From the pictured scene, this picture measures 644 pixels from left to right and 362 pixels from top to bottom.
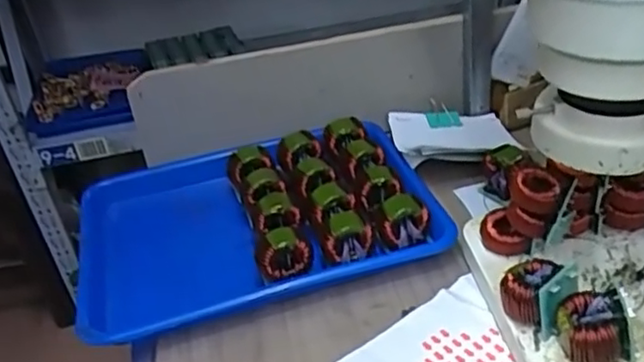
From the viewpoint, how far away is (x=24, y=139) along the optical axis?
1436 millimetres

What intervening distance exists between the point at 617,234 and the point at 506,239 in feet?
0.33

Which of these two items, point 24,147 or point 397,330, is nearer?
point 397,330

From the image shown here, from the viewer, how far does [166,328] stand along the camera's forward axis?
1.769 feet

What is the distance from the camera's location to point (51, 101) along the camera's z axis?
1.58m

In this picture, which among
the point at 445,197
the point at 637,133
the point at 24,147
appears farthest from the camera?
the point at 24,147

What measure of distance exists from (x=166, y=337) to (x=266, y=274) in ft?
0.32

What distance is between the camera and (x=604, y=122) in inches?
15.55

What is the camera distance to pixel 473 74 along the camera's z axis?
779 millimetres

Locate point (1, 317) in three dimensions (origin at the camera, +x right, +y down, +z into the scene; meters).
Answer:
(-0.828, 0.354, 1.719)

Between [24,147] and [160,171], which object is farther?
[24,147]

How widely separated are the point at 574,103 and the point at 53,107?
4.598 ft

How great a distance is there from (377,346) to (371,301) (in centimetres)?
5.2

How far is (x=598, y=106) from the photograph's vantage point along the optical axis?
393mm

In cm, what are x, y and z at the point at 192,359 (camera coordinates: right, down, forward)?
(-10.6, 14.7, 53.9)

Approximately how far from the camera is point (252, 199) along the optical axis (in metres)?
0.64

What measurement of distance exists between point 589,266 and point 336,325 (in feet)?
0.70

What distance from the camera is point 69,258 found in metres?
1.60

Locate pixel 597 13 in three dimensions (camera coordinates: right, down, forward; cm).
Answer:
(14.8, -9.0, 34.6)

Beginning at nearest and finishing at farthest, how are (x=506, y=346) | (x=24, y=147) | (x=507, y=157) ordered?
(x=506, y=346)
(x=507, y=157)
(x=24, y=147)

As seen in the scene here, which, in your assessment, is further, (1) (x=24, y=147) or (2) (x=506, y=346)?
(1) (x=24, y=147)

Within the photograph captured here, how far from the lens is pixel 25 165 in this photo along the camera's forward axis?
1.45 meters

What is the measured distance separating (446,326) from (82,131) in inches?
45.05
